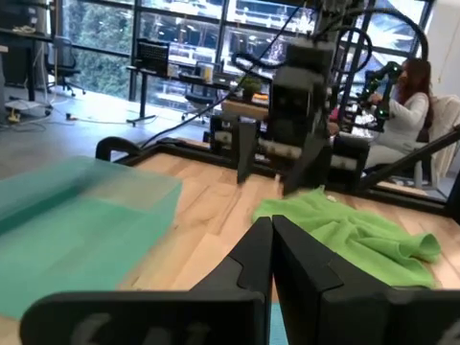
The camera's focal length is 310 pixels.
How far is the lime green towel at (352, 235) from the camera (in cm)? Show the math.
Physical span ≈ 26.5 cm
Opposite edges: (266, 200), (424, 265)
Span in pixels = √((424 - 266)² + (265 - 200)²) = 171 px
Depth = focal length × physical span / span in pixels = 310 × 26.5 / 171 = 48.0 cm
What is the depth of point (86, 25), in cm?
385.7
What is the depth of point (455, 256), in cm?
51.5
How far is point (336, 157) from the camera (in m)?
0.36
